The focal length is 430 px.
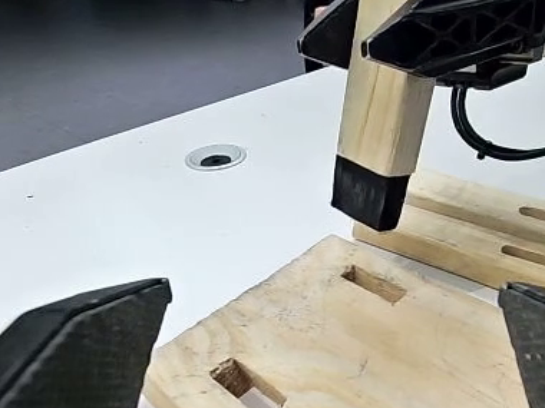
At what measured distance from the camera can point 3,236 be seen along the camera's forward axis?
1.259 ft

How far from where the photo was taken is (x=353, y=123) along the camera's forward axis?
0.212 m

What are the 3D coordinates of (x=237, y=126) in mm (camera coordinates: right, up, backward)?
(-39, 89, -545)

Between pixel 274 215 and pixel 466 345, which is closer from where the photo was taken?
pixel 466 345

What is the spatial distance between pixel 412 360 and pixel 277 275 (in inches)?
3.81

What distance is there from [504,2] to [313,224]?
213 mm

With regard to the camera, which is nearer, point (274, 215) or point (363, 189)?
point (363, 189)

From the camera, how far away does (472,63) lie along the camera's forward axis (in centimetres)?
18.1

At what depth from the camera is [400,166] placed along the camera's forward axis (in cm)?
20.1

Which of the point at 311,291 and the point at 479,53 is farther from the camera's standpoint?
the point at 311,291

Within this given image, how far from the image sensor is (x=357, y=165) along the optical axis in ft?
0.700

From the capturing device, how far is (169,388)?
19.2 cm

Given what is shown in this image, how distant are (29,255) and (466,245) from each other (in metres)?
0.317

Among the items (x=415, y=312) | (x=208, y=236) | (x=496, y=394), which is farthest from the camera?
(x=208, y=236)

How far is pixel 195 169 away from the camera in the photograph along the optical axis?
0.459m

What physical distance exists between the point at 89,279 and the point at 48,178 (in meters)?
0.185

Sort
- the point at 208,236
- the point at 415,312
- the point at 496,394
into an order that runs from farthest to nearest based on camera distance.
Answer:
the point at 208,236 > the point at 415,312 > the point at 496,394

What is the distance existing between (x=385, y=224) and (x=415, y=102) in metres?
0.056

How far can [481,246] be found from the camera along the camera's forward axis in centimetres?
25.9

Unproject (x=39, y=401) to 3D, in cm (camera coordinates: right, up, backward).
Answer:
(-3.0, -2.6, -5.9)

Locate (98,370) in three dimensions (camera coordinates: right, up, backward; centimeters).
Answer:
(-2.8, -2.7, -7.2)

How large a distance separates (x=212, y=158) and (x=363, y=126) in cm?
29.0

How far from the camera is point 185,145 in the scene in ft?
1.678
